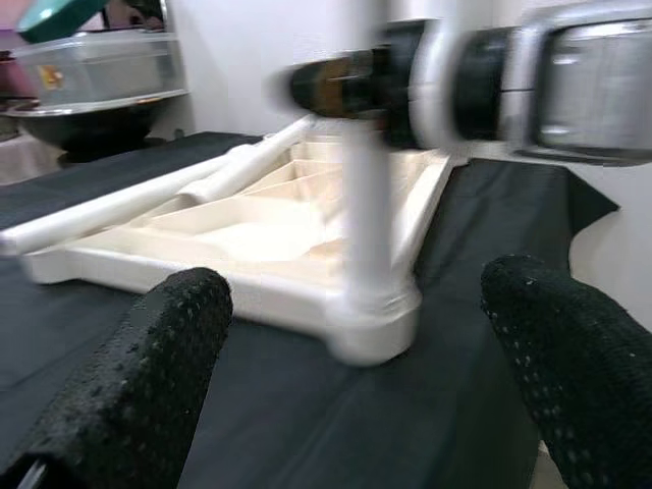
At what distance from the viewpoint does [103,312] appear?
13.55 inches

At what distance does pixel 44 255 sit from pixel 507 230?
45.0 cm

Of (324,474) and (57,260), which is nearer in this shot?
(324,474)

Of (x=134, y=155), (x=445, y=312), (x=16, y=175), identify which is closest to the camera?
(x=445, y=312)

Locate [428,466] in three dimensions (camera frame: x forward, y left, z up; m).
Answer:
(0.215, -0.052, -0.116)

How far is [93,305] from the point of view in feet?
1.16

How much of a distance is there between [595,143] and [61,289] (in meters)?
0.41

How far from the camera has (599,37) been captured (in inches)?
4.93

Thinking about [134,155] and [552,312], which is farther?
[134,155]

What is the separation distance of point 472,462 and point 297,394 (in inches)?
4.18

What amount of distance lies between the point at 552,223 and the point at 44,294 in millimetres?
528

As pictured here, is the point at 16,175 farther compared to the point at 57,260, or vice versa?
the point at 16,175

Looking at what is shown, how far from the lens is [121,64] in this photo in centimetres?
85.5

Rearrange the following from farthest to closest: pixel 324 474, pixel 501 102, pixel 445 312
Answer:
1. pixel 445 312
2. pixel 324 474
3. pixel 501 102

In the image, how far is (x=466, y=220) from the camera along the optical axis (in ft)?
1.56

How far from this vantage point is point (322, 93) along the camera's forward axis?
18.3 centimetres

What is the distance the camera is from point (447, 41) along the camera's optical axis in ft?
0.52

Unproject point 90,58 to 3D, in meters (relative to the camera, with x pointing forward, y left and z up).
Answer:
(0.812, 0.470, 0.364)

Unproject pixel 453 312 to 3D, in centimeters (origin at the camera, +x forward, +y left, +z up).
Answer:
(32.2, -9.7, -5.4)

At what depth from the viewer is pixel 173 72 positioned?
93.7cm

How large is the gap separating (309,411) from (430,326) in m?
0.11

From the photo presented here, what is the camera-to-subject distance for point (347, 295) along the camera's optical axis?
0.27 metres

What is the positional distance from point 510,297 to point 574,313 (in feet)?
0.04
